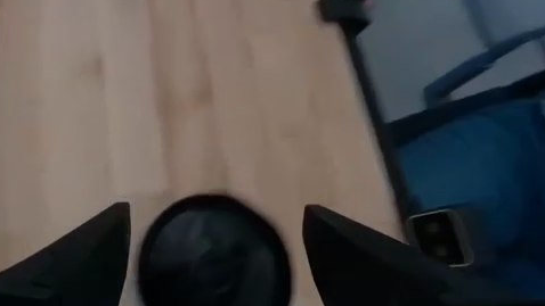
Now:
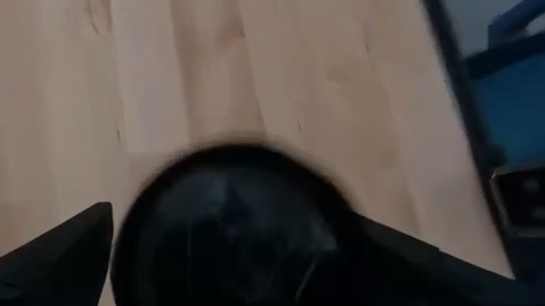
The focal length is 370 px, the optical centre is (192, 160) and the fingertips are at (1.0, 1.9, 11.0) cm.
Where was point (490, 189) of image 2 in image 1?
[407, 230]
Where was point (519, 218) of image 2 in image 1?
[427, 252]
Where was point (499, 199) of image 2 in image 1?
[414, 236]
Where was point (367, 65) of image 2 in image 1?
[311, 127]
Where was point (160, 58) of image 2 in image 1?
[144, 113]
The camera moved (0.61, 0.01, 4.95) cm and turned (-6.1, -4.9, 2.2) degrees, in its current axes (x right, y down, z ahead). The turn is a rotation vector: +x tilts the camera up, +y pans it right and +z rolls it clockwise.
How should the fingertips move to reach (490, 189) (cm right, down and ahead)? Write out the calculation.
Match in image 1: (407, 230)
Lens distortion: small
With the camera's turn undone = (407, 230) rotated by (6.1, 4.9, -2.2) degrees = (450, 183)
Parallax in x = 450 - 490 = -40 px
Pixels from centre = 450 - 192 = 258 px
Depth = (focal length · move right - pixels from centre · move ahead) / parallax = (370 · 0.61 - 258 · 4.95) / (-40) = (225.7 - 1277.1) / (-40) = -1051.4 / (-40) = 26.3 cm
Right of the camera ≈ 21.5 cm
Down from the camera ≈ 2.1 cm
Offset = (right, down, depth) - fingertips = (21.5, 2.1, 26.3) - (1.0, 1.9, 11.0) = (20.5, 0.2, 15.3) cm
If I closed now, would that point be between the fingertips? no
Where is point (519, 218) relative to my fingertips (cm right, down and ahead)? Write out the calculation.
Match in image 1: (427, 252)
Lens distortion: small
With the camera's turn undone = (427, 252) rotated by (6.1, 4.9, -2.2) degrees = (472, 205)
Parallax in x = 472 - 519 = -47 px
Pixels from centre = 472 - 192 = 280 px
Depth = (focal length · move right - pixels from centre · move ahead) / parallax = (370 · 0.61 - 280 · 4.95) / (-47) = (225.7 - 1386) / (-47) = -1160.3 / (-47) = 24.7 cm
Right of the camera ≈ 22.1 cm
Down from the camera ≈ 3.9 cm
Offset = (right, down, depth) - fingertips = (22.1, 3.9, 24.7) - (1.0, 1.9, 11.0) = (21.1, 2.0, 13.7) cm
If I closed now, would that point be between the fingertips? no
